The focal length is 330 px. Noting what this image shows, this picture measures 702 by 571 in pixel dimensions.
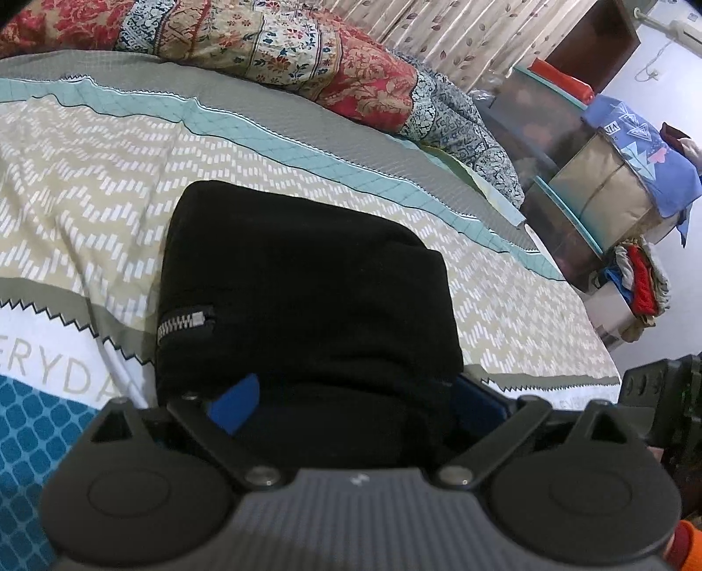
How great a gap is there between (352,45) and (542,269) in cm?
64.3

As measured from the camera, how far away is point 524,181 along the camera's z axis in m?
1.026

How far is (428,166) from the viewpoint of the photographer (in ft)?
2.189

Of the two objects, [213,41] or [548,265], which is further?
[548,265]

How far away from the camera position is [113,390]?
0.120 m

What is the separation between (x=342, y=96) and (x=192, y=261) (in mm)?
584

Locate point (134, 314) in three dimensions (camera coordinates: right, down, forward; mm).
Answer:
(-125, 7, 150)

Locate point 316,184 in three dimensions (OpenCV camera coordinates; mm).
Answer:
(-52, -138, 368)

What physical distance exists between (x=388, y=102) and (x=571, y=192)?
67.6 cm

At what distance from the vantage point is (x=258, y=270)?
16.6cm

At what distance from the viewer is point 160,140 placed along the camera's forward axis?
0.828 ft

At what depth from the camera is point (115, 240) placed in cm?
16.4

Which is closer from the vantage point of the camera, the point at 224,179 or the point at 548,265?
the point at 224,179

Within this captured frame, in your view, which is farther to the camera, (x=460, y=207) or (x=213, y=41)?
(x=460, y=207)

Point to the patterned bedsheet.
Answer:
(87,185)

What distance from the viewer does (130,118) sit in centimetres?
25.0

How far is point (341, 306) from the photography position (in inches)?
7.01

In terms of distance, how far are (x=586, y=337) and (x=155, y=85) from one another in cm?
89.2
